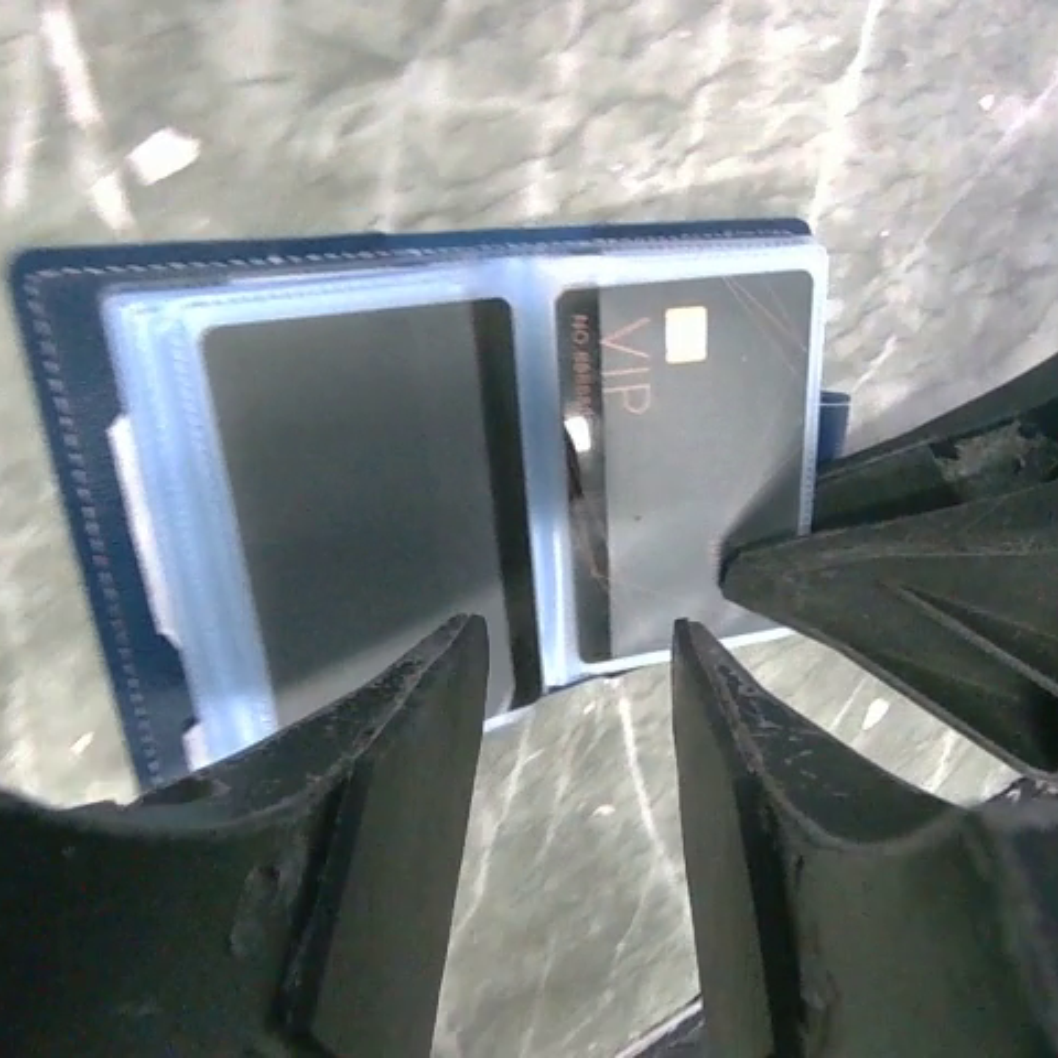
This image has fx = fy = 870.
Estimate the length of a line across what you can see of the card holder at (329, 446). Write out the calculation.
Physical span ≈ 14.6 cm
Edge pixels: (68, 517), (808, 485)
Span in the image = √((808 - 68)² + (517 - 485)²) = 741 px
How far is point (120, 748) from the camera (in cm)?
15.7
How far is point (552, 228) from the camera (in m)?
0.17
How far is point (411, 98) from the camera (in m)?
0.15
